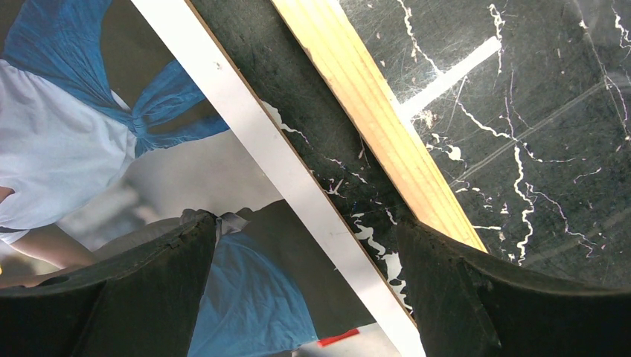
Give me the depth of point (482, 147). Approximately 14cm.
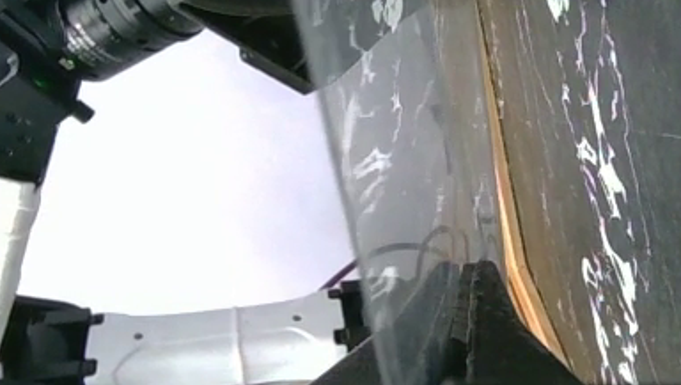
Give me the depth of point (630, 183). Approximately 18cm.
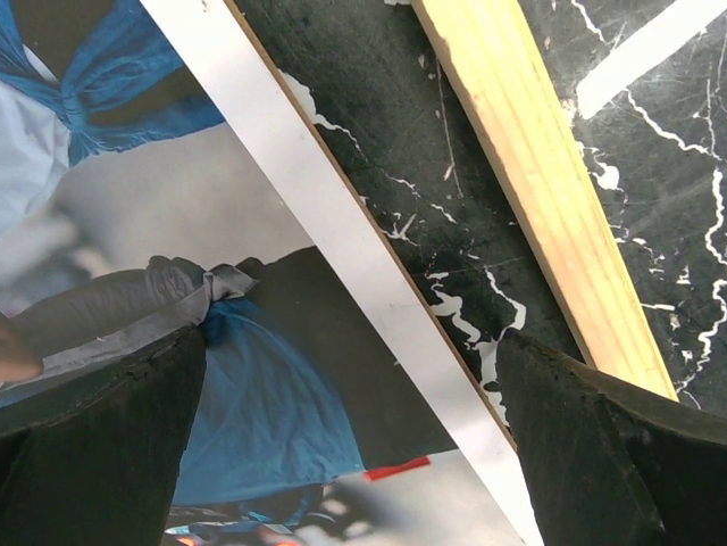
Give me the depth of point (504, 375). Approximately 14cm.
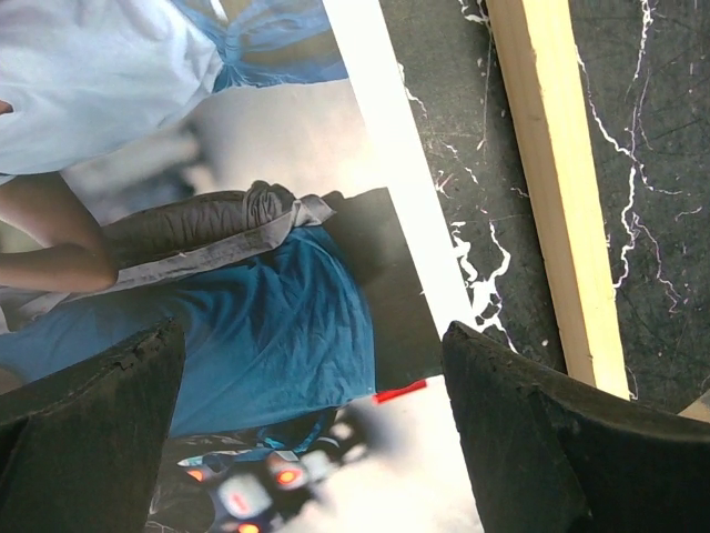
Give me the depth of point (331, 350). Approximately 19cm.
